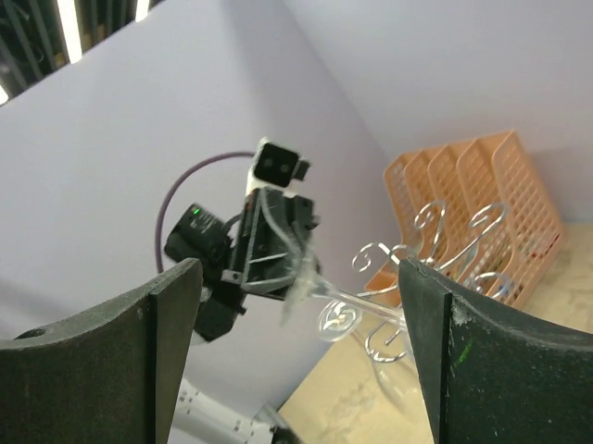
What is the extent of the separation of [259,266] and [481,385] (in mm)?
247

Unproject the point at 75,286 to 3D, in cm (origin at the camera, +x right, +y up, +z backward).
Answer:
(-50.1, -13.1, -79.5)

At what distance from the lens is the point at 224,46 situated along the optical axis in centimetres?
89.0

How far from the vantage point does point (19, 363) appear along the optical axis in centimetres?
5.5

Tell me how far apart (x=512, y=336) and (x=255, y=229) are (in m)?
0.273

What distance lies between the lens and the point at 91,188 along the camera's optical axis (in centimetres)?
79.7

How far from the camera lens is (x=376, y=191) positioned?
3.593ft

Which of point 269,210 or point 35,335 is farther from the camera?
point 269,210

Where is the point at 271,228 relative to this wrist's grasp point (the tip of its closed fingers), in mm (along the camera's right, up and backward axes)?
(-27, 15, -172)

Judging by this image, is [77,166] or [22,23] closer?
[77,166]

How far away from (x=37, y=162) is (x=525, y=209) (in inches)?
39.09

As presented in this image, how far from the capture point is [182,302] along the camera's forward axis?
0.126 meters

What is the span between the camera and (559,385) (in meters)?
0.057

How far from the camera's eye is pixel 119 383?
0.084 meters

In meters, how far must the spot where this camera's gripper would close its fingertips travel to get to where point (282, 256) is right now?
0.144

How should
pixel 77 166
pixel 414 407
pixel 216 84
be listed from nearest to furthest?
1. pixel 414 407
2. pixel 77 166
3. pixel 216 84

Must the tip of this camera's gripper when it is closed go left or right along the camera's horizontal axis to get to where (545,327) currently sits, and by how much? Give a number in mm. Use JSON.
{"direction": "right", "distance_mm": 54}

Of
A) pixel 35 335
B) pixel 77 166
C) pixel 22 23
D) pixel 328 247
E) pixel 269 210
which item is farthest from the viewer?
pixel 22 23

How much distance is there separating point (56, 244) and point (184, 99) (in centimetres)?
43.2

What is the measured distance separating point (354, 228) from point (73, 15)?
106.13 inches

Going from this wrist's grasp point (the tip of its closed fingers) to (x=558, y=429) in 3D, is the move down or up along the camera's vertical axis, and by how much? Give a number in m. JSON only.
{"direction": "down", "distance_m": 0.019}

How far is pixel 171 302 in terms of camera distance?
116 millimetres

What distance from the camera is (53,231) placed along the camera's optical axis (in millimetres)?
774

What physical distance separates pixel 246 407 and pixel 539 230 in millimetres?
803

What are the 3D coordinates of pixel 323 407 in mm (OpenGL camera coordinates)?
(48, -411, -824)

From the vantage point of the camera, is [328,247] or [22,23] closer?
[328,247]

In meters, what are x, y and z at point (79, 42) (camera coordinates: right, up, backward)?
(-1.747, 1.448, -2.809)
